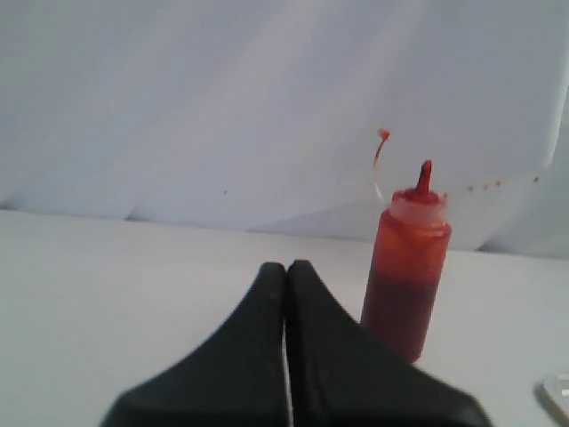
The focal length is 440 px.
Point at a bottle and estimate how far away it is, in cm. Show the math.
Position in the image: (413, 230)
Endpoints: (374, 250), (442, 266)
Size in pixels = sqrt((442 - 374)^2 + (266 - 250)^2) = 70 px
True size ≈ 6.7 cm
Distance from the camera = focal length * true size / size in pixels = 440 * 6.7 / 70 = 42.1 cm
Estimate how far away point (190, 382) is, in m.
0.066
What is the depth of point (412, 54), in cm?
60.2
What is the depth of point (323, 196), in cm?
68.3
